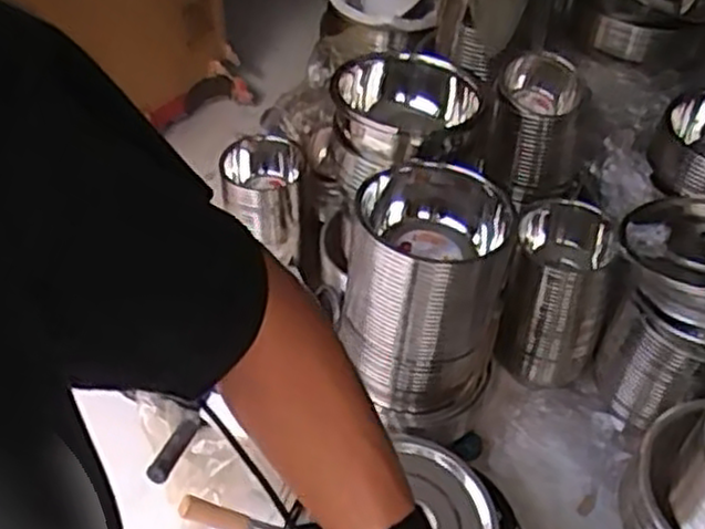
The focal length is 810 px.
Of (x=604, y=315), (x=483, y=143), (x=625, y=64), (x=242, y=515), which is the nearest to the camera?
(x=242, y=515)

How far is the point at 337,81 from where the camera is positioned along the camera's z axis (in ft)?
4.911

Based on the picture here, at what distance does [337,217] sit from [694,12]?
1.027m

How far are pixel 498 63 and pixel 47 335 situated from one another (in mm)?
1603

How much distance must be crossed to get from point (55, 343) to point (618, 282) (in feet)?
4.066

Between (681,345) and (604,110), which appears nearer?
(681,345)

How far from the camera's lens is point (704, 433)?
1.306 metres

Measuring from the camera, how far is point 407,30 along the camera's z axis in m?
2.107

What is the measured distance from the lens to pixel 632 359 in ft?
4.898

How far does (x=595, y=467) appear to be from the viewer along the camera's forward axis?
156.1cm

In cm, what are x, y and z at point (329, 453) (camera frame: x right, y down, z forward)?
(-1.3, 10.5, 45.4)

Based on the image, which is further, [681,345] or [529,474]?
[529,474]

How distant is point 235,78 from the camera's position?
233.9 cm

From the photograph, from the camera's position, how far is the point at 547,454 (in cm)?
159.0

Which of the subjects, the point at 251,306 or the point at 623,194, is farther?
the point at 623,194

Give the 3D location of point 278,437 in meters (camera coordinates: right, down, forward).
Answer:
(-0.042, 0.098, 0.460)

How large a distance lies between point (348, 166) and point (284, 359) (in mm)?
1108

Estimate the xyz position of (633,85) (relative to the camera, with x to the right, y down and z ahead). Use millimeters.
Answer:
(663, -423, 1907)

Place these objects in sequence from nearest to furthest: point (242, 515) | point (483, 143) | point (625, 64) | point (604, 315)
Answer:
1. point (242, 515)
2. point (604, 315)
3. point (483, 143)
4. point (625, 64)

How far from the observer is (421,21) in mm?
2174

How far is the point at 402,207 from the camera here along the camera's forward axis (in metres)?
1.289

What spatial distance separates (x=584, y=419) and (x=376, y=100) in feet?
2.486

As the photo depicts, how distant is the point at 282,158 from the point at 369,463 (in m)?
1.266
